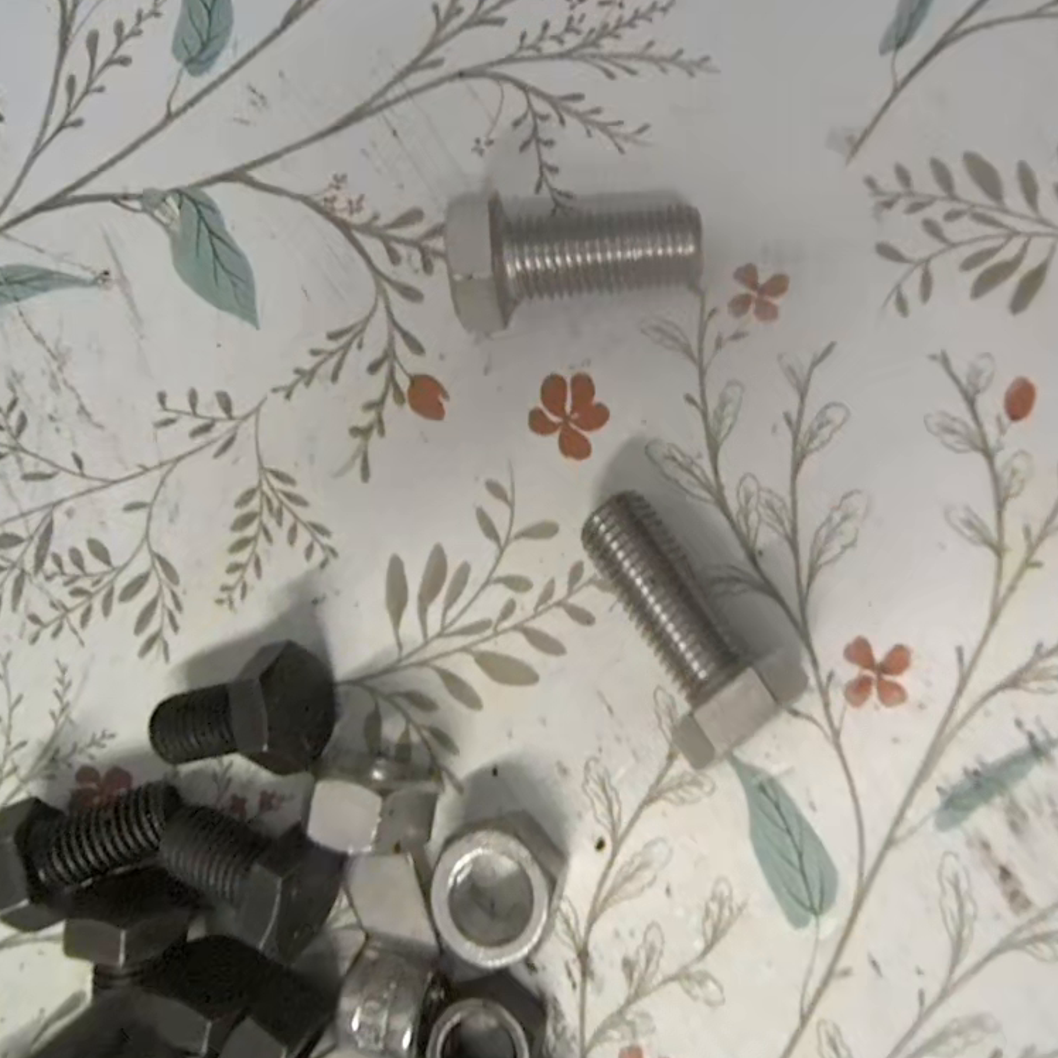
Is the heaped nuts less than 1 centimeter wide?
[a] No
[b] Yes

[a]

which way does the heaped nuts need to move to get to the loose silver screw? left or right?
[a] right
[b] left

[a]

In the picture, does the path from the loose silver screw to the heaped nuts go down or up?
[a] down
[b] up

[a]

